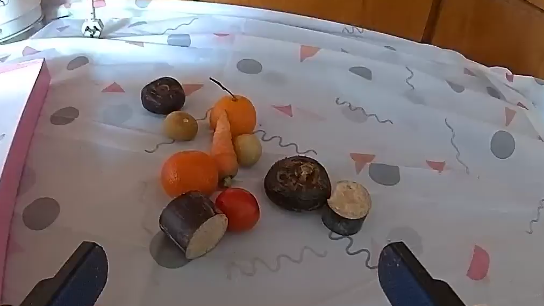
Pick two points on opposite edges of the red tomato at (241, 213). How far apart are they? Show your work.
Actual span ≈ 3.0 cm
Edge pixels: (228, 187), (250, 229)
Apparent span = sqrt((250 - 228)^2 + (229 - 187)^2) = 47 px
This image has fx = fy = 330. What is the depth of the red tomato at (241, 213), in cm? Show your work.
Distance = focal length * actual span / apparent span = 330 * 3.0 / 47 = 21.1 cm
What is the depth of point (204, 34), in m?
0.39
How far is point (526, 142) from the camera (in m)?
0.26
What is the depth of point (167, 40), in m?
0.39
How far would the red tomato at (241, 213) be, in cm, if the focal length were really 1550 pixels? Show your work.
Distance = focal length * actual span / apparent span = 1550 * 3.0 / 47 = 98.9 cm
